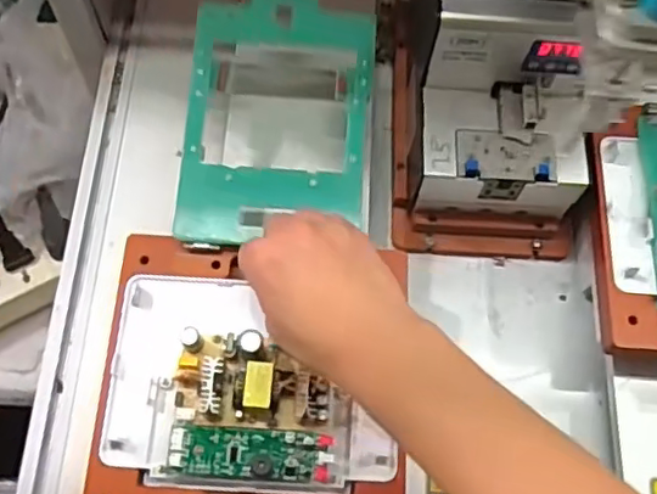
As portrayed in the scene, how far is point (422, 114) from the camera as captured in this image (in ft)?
1.743

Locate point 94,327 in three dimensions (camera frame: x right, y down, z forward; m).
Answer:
(-0.180, 0.062, 0.540)

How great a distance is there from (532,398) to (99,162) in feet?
1.308

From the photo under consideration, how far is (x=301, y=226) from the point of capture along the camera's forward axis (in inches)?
16.86

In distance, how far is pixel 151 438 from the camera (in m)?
0.449

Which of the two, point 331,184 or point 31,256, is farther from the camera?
point 31,256

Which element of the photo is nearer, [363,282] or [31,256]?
[363,282]

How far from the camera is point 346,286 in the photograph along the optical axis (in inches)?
15.02

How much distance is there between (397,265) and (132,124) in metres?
0.272

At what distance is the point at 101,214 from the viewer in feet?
1.889

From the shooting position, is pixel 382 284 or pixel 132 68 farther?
pixel 132 68

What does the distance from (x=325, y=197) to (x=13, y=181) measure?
362mm

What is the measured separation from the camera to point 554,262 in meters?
0.572

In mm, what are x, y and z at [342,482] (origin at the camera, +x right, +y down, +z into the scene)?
(9, 149, 443)

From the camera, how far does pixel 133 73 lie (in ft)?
2.043

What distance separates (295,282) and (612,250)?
253 mm

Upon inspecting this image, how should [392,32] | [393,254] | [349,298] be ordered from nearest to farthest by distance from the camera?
[349,298]
[393,254]
[392,32]

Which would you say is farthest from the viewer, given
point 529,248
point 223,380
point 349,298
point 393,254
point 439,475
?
point 529,248

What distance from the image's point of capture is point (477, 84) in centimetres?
53.6

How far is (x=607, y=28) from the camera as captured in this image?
14.29 inches

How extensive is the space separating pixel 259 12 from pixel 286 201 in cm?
15.2

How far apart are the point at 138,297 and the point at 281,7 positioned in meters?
0.243

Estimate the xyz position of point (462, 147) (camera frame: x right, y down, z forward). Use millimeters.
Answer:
(98, -72, 520)
